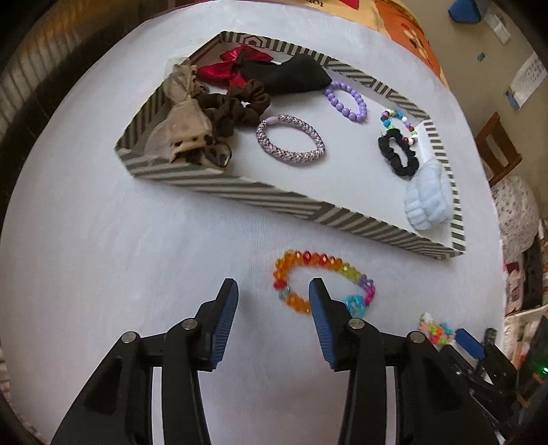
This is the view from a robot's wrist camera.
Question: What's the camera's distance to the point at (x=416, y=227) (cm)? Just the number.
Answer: 18.4

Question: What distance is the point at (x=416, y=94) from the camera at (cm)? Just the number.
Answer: 28.1

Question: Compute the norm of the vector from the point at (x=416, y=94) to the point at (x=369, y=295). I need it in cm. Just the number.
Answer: 40.4

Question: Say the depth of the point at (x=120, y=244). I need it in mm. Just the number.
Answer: 122

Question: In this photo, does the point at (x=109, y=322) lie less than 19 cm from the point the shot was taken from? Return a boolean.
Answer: True

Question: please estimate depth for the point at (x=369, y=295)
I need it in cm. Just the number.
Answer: 15.1

